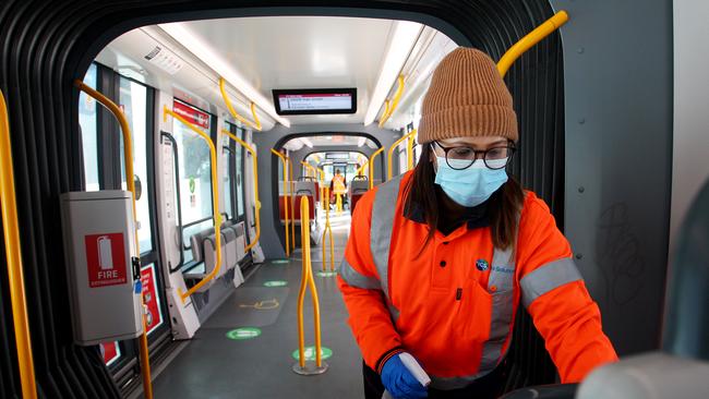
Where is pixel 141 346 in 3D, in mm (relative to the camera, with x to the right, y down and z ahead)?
(-1312, 903, 2475)

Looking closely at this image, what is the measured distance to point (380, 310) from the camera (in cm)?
139

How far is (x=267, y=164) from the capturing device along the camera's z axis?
7.99 meters

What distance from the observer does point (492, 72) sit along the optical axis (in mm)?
1230

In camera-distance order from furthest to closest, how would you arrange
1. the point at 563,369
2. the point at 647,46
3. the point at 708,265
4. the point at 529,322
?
1. the point at 529,322
2. the point at 647,46
3. the point at 563,369
4. the point at 708,265

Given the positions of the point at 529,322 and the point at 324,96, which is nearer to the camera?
the point at 529,322

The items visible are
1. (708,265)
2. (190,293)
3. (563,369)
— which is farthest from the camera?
(190,293)

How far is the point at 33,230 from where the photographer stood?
1859mm

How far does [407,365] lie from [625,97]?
1105 mm

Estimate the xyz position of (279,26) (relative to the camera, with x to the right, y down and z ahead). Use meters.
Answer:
(-0.55, -1.27, 2.95)

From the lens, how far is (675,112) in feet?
4.09

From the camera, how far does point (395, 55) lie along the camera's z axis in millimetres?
3447

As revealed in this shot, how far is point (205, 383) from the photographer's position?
11.3 ft

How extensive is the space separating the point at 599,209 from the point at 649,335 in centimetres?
47

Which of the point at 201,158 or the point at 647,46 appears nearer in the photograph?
the point at 647,46

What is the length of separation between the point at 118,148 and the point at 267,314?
8.63 feet

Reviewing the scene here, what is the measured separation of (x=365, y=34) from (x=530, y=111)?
6.09ft

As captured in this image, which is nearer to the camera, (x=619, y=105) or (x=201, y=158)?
(x=619, y=105)

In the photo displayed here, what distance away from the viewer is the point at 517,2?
5.43ft

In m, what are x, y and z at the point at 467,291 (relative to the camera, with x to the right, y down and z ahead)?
(0.35, 0.28, 1.23)

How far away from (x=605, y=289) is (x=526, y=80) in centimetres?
90

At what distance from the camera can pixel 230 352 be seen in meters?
4.02

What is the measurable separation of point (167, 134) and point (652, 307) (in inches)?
178
